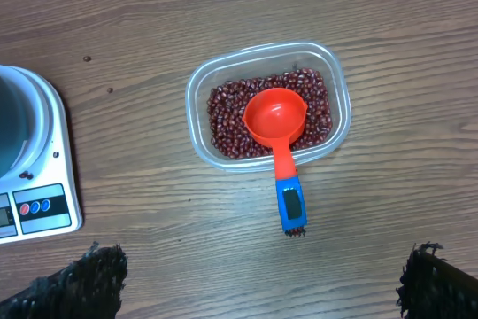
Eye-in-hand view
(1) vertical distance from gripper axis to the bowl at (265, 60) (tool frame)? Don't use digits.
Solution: Up forty millimetres.
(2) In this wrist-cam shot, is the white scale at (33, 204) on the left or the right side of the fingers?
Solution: Left.
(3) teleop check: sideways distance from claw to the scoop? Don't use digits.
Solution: Right eight millimetres.
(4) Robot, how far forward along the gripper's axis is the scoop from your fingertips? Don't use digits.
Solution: Two hundred forty-three millimetres.
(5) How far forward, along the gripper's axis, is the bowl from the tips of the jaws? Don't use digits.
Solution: Two hundred thirty-six millimetres.
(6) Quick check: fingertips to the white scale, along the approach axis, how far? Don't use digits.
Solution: Two hundred twenty-five millimetres.
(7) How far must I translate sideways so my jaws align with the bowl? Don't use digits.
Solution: Left four millimetres.
